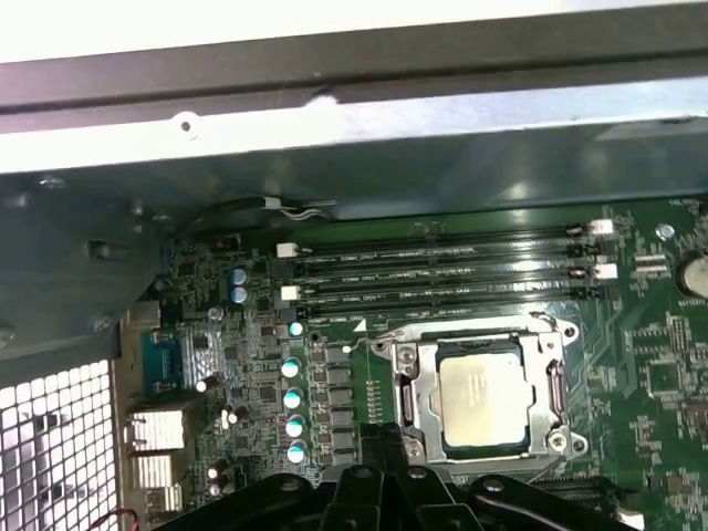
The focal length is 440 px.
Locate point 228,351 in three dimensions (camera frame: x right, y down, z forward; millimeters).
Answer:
(-63, 41, 220)

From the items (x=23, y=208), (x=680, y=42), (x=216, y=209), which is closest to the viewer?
(x=680, y=42)

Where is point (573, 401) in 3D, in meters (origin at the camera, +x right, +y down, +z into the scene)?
(0.109, 0.065, 0.215)

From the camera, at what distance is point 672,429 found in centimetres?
21.4

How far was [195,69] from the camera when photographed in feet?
0.24

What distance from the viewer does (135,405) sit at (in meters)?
0.20

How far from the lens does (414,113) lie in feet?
0.24

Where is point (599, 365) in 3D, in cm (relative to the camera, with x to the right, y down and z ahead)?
(12.2, 4.7, 21.6)

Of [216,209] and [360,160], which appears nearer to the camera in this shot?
[360,160]

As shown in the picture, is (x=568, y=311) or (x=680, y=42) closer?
(x=680, y=42)

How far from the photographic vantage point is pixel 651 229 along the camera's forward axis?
21.7cm

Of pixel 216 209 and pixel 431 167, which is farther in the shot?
pixel 216 209

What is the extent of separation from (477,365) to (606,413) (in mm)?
71

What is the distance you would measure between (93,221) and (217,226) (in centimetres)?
8.0

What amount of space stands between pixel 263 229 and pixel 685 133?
0.17m

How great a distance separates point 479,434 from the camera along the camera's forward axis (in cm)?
20.8

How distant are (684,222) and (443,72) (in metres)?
0.21

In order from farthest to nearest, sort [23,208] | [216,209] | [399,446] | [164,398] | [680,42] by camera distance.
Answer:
1. [164,398]
2. [216,209]
3. [399,446]
4. [23,208]
5. [680,42]

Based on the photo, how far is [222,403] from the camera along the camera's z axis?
0.721 feet

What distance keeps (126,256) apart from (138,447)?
0.09 metres

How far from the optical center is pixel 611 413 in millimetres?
215

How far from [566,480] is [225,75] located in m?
0.23

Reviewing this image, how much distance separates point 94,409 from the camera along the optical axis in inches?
6.80
